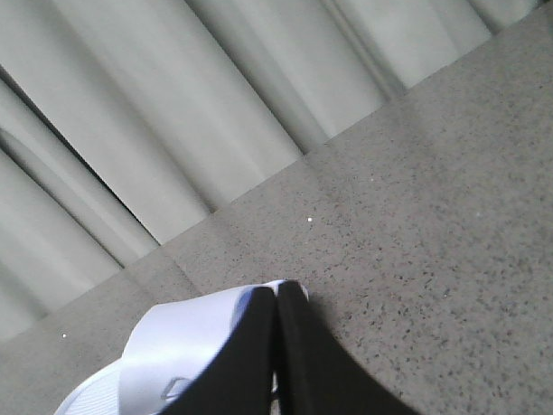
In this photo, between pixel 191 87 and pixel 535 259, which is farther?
pixel 191 87

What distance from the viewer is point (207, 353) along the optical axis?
27.7cm

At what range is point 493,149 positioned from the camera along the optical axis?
0.350 m

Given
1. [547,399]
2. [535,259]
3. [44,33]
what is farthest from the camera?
[44,33]

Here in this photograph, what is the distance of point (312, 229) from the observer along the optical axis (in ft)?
1.398

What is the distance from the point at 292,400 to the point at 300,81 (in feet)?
1.835

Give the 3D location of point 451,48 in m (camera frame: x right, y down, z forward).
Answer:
(0.224, -0.204, 0.567)

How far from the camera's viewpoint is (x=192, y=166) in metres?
0.650

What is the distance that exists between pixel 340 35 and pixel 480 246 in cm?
38.9

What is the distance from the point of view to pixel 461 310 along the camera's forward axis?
24.1 centimetres

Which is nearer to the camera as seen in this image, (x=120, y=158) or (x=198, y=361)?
(x=198, y=361)

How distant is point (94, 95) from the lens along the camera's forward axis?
59.7 cm

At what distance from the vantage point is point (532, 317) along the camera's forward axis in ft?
0.698

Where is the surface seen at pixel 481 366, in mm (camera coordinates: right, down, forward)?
(95, 74, 209)

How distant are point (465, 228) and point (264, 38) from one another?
15.35 inches

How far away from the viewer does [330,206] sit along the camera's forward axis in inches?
17.41

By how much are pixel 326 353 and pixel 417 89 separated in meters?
0.551

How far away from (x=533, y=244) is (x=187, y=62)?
0.472 meters

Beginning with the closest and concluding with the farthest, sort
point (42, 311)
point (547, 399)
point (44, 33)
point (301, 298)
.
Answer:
point (301, 298) → point (547, 399) → point (44, 33) → point (42, 311)

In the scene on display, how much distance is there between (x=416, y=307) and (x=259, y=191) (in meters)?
0.387

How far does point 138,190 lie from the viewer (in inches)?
25.79

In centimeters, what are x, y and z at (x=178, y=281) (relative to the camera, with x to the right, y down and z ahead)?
(-11.6, 8.8, 52.7)

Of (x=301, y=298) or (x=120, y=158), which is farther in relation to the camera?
(x=120, y=158)
